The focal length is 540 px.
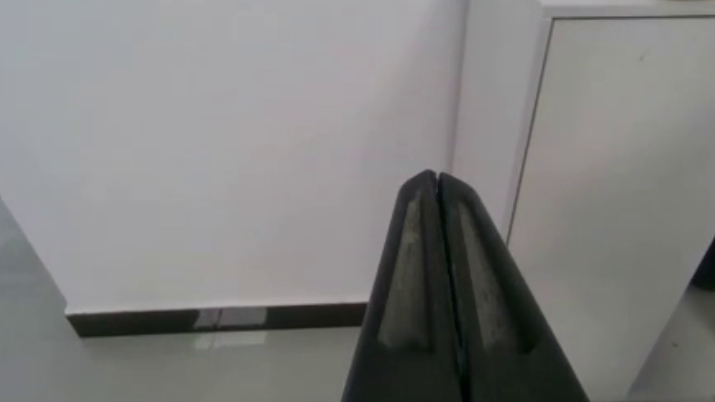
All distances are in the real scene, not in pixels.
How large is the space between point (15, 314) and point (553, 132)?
786 mm

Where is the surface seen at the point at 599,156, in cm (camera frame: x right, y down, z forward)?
(17.8, -3.3, 38.4)

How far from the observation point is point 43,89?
0.549 m

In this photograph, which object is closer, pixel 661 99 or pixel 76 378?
pixel 661 99

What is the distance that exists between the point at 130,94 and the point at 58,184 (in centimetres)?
15.8

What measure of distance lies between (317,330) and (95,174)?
0.348m

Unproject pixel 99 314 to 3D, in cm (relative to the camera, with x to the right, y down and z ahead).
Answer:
(-35.2, 15.5, 75.2)

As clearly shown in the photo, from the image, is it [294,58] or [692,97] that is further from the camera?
[294,58]

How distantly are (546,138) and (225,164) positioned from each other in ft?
1.213

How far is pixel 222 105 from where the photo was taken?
56.5 cm

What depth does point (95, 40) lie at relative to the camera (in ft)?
1.694

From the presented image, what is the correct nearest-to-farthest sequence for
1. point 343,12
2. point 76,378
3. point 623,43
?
point 623,43 → point 343,12 → point 76,378

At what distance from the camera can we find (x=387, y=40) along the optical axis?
20.51 inches

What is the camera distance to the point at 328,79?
548 mm

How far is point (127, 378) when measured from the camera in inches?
28.09

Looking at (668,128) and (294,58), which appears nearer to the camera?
(668,128)

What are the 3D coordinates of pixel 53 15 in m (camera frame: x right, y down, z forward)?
(-0.272, -0.166, 0.502)

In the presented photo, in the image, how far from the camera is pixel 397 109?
571mm

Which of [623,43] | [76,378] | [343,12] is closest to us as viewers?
[623,43]

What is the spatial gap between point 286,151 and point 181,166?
0.119 metres

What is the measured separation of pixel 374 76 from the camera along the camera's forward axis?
54.6cm

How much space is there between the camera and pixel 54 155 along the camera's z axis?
59.9 centimetres
